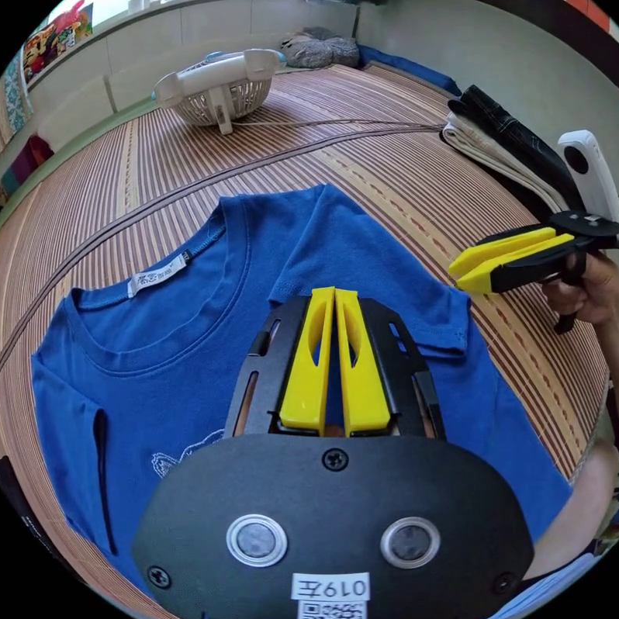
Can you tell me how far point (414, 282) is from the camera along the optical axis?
0.25 m

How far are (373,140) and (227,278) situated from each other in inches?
18.90

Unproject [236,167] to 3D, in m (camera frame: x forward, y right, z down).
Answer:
(0.360, -0.148, -0.272)

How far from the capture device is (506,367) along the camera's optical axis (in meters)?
0.23

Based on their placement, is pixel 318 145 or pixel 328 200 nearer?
pixel 328 200

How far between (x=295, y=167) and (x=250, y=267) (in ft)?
0.77

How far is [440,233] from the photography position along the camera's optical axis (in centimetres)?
30.5

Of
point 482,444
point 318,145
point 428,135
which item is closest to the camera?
point 482,444

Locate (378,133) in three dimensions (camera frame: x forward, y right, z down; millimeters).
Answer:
(439, 173, -461)

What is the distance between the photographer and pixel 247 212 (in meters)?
0.27

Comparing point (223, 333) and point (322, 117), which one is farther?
point (322, 117)

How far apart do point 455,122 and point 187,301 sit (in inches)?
30.05

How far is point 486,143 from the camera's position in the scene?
351 mm

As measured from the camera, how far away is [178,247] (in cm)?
27.4

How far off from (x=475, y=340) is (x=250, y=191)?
1.338 ft

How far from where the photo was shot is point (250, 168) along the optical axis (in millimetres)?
357

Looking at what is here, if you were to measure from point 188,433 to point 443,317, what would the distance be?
32.3 centimetres

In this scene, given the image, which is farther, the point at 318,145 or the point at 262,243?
the point at 318,145

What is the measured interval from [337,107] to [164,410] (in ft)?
2.81

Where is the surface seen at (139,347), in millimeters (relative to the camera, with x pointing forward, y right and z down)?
(220, -208, 49)

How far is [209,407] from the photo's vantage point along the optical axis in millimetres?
206

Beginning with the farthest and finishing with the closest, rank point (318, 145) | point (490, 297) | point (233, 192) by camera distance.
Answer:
1. point (318, 145)
2. point (233, 192)
3. point (490, 297)

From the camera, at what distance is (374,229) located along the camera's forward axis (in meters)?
0.28
